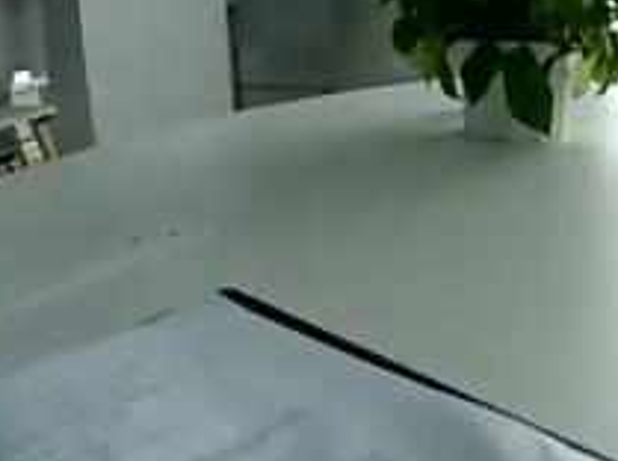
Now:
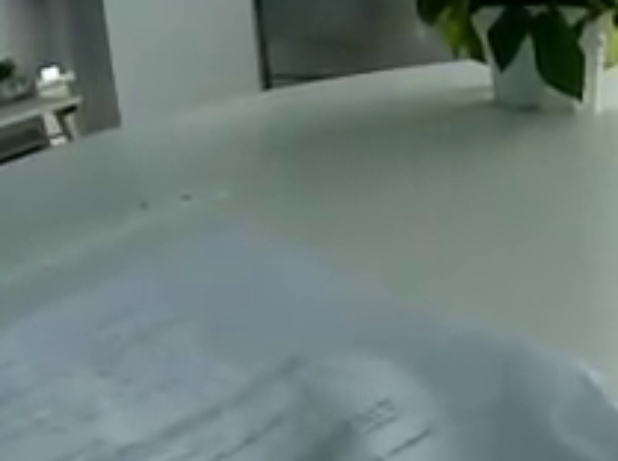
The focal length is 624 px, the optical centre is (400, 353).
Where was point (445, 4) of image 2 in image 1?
[419, 36]
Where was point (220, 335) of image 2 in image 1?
[223, 383]
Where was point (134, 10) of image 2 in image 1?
[109, 19]
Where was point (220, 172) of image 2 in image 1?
[204, 206]
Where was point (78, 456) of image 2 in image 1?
out of view
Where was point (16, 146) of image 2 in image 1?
out of view
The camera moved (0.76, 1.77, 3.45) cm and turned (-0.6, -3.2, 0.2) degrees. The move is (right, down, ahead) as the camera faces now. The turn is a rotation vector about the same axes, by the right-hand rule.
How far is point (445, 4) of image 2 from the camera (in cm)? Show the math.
Match in image 1: (419, 36)
Lens distortion: too large to triangulate
Depth ≈ 66.3 cm
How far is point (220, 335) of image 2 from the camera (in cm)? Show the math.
Match in image 1: (223, 383)
Lens distortion: small
With the camera's turn undone = (223, 383) rotated by (0.6, 3.2, -0.2) degrees = (260, 377)
Shift in y = 377 - 335 = 42 px
Pixels from centre = 377 - 353 = 24 px
Depth = (focal length * move down - pixels from centre * move ahead) / shift = (624 * 1.77 - 24 * 3.45) / 42 = (1104.48 - 82.8) / 42 = 1021.68 / 42 = 24.3 cm
